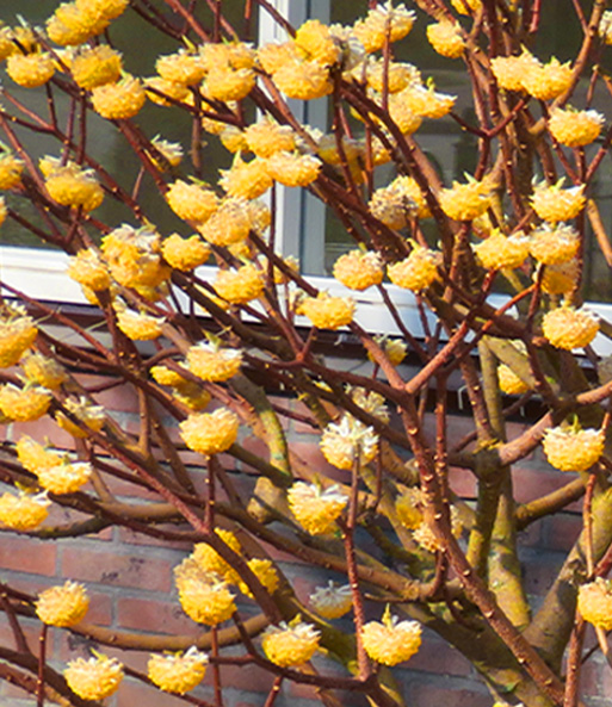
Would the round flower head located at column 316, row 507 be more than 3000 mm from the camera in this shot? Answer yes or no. No
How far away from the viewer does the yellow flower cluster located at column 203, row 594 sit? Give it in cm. 189.4 cm
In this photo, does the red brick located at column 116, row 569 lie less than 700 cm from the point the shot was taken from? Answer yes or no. Yes
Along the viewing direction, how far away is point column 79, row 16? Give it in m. 1.783 m
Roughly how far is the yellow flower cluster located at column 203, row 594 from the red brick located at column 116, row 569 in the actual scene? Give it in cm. 124.0 cm
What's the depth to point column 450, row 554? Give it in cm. 198.2 cm
